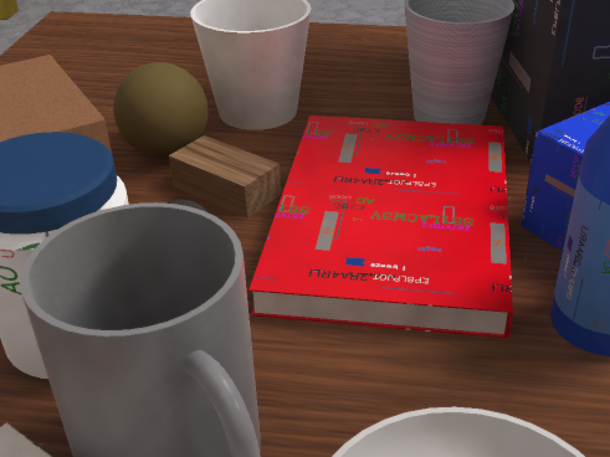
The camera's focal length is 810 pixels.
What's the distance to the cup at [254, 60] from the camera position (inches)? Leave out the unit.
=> 23.4
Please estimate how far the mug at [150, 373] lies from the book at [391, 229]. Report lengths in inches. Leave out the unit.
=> 9.0
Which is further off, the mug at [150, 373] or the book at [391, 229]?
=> book
